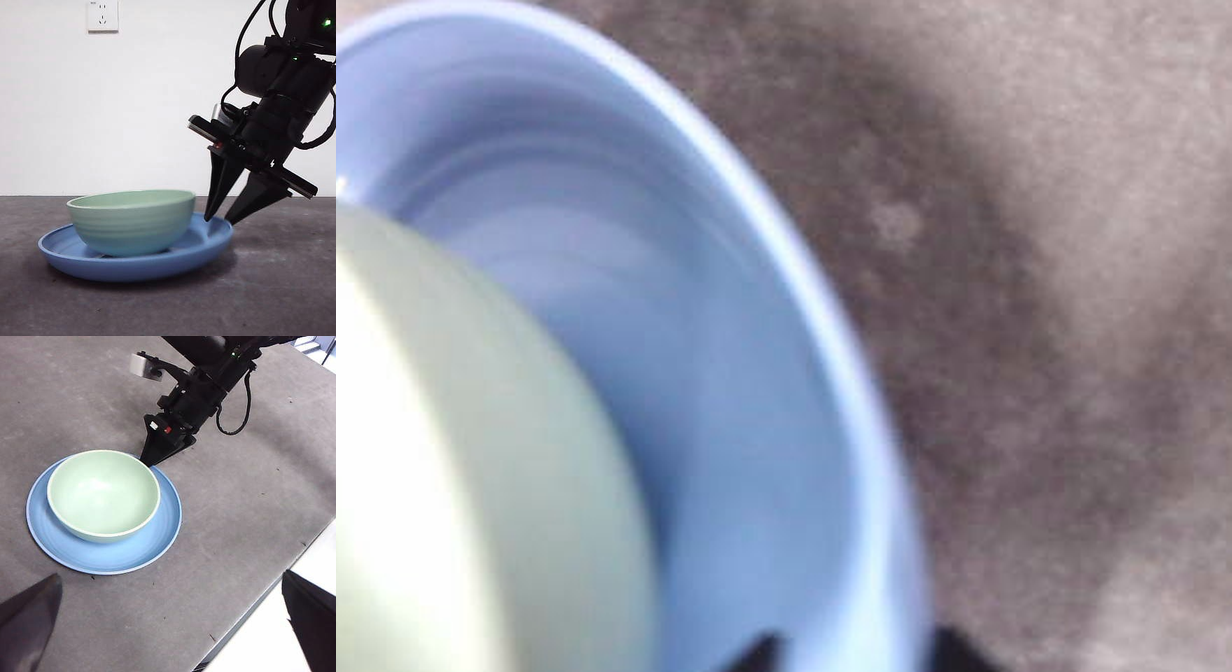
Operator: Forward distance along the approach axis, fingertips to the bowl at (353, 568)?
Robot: approx. 5.5 centimetres
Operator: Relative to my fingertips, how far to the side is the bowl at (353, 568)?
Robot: left: 9.9 centimetres
